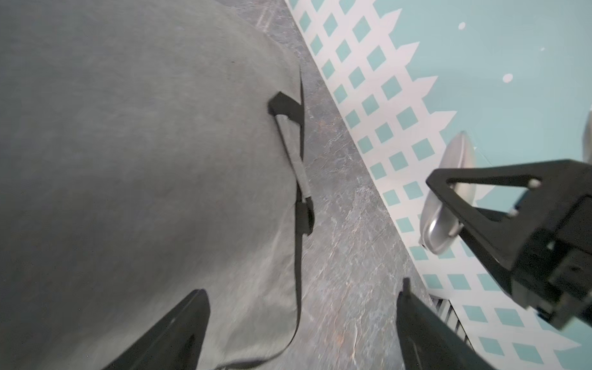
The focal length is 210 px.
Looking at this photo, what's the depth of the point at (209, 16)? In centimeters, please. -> 26.6
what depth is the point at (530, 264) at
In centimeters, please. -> 12.6
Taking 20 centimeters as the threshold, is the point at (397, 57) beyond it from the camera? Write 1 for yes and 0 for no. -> 1
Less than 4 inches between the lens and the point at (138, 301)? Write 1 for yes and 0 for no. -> 0
